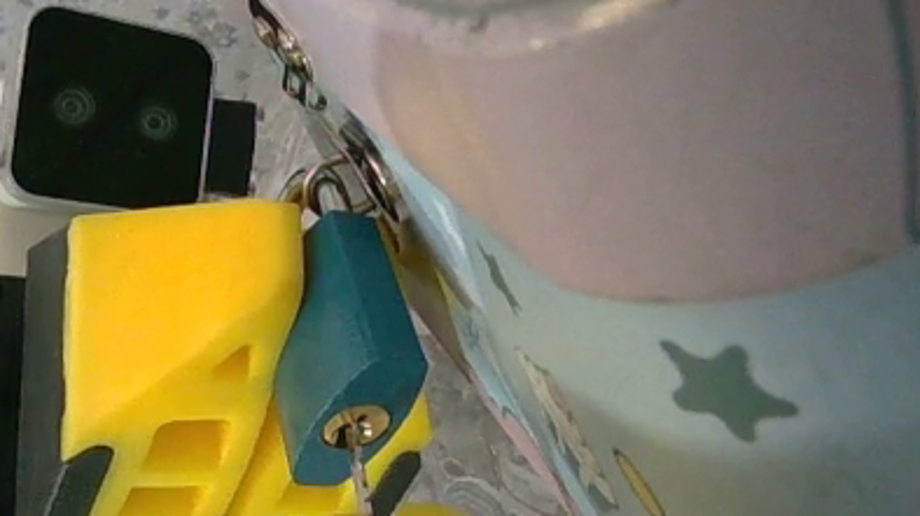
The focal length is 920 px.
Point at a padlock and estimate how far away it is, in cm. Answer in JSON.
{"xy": [353, 365], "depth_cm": 10.5}
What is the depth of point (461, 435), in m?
0.316
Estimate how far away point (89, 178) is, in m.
0.193
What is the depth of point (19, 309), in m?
0.172
